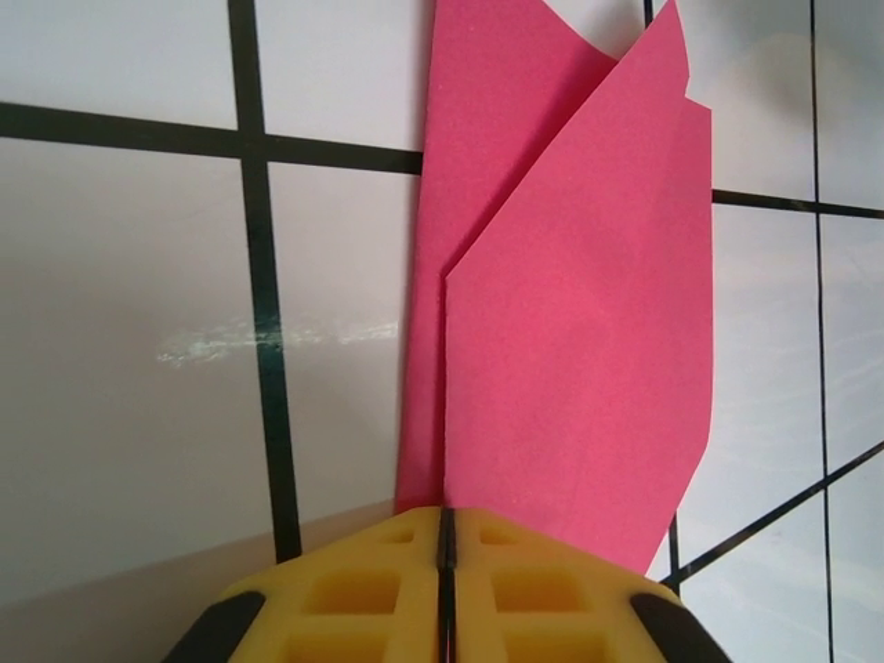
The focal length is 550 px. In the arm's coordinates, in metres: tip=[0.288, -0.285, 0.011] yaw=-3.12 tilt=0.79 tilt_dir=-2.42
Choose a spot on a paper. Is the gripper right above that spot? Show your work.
Paper: at (560, 355)
Going straight down, the gripper lands at: (435, 528)
Error right in the image ≈ 0.029 m
Error up in the image ≈ 0.030 m
Image right, in the arm's axes = (cos(yaw), sin(yaw)) = (cos(-3.12), sin(-3.12)) = (-1.000, -0.022)
Image up, in the arm's axes = (-sin(yaw), cos(yaw)) = (0.022, -1.000)
Move = error right * image right + error up * image up = 0.029 * (-1.000, -0.022) + 0.030 * (0.022, -1.000) = (-0.028, -0.031) m
Goal = tip + move = (0.288, -0.285) + (-0.028, -0.031) = (0.260, -0.316) m
Distance to move = sqrt((-0.028)^2 + (-0.031)^2) = 0.042 m
Lined up (within 0.02 m)? 0.042 >= 0.02, so no
